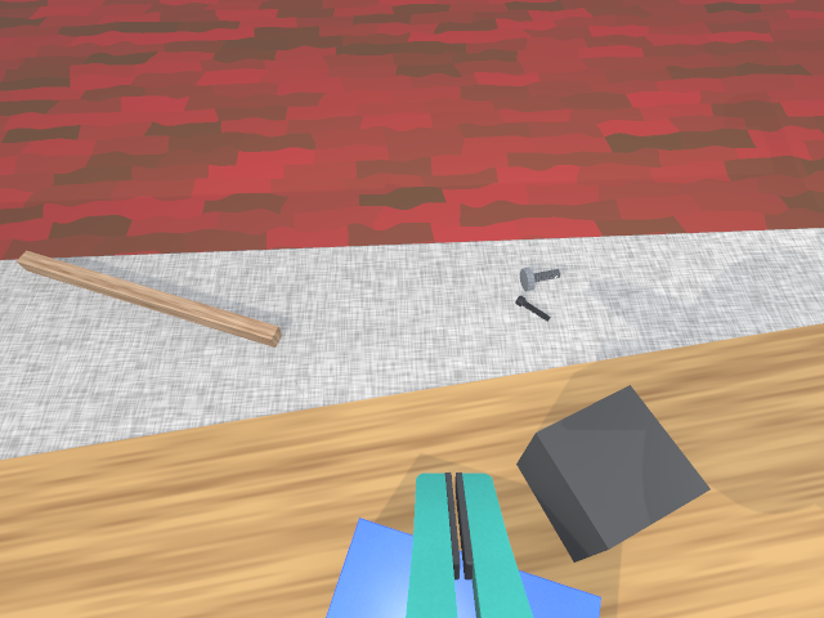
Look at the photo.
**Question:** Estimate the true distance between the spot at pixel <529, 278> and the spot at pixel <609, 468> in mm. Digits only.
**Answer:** 129

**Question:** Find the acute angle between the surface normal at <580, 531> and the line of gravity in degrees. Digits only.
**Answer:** 90

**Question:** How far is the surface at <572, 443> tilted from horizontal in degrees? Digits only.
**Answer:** 0

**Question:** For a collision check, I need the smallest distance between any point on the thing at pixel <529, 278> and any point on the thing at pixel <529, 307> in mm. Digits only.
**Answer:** 5

